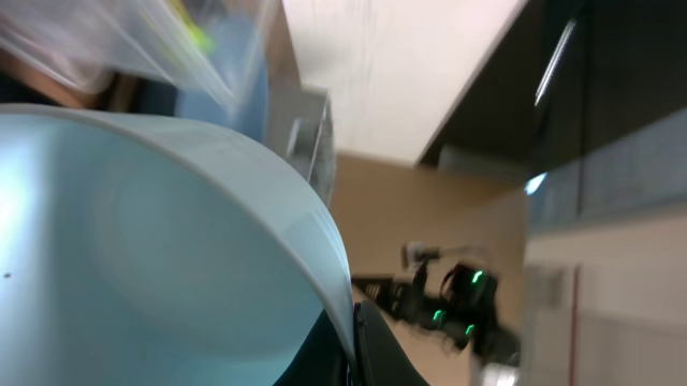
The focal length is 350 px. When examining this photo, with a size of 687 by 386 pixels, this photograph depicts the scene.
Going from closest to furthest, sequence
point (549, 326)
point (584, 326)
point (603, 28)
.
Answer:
point (603, 28) → point (584, 326) → point (549, 326)

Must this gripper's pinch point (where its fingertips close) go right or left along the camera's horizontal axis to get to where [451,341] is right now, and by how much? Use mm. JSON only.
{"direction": "right", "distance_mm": 170}

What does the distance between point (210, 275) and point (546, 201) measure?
2.895 m

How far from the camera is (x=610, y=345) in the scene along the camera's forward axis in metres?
2.193

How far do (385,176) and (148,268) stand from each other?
1.121m

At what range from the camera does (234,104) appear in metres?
0.200

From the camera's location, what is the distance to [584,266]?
2325mm

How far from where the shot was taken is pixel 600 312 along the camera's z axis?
224.0cm

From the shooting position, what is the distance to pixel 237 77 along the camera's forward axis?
0.204 m

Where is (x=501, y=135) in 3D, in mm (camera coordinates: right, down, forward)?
(917, -344, 2048)

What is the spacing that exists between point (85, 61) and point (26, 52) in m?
0.032

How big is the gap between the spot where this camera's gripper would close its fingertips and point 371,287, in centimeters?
46.3

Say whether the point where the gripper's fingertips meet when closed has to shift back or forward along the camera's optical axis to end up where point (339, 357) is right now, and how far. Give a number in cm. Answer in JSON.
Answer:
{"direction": "back", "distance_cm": 2.9}

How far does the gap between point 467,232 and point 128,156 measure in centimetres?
117.1

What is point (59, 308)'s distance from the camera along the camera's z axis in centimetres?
12.1

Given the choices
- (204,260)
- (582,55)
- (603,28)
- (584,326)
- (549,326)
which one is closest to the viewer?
(204,260)

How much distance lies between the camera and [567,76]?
215.6 centimetres

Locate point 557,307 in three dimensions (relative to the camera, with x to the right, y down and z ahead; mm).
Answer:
(1589, 853, 2597)

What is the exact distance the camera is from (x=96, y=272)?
0.423 ft

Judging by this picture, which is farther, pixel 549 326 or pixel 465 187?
pixel 549 326

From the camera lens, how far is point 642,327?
1.994 metres

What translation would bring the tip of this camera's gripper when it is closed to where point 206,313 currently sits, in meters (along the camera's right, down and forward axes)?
(-0.057, 0.016, 0.048)

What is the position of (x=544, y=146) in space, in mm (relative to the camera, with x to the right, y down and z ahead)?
(1266, -303, 2209)

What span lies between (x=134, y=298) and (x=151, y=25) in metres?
0.109

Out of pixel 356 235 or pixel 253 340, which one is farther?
pixel 356 235

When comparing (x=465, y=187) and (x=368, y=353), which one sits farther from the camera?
(x=465, y=187)

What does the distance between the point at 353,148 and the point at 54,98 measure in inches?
40.85
